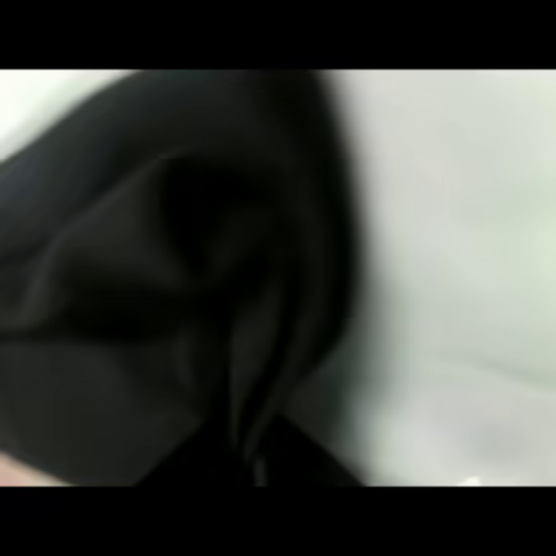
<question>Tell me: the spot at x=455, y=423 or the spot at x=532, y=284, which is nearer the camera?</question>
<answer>The spot at x=532, y=284.</answer>
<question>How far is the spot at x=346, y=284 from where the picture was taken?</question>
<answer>157 millimetres.</answer>
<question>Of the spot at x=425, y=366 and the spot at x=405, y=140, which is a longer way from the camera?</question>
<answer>The spot at x=425, y=366.</answer>
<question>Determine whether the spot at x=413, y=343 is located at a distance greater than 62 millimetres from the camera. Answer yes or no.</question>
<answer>Yes.</answer>
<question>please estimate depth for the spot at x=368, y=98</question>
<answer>132 millimetres.</answer>
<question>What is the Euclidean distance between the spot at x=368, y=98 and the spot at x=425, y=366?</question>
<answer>69 millimetres.</answer>
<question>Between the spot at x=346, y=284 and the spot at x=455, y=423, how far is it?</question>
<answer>47 millimetres.</answer>
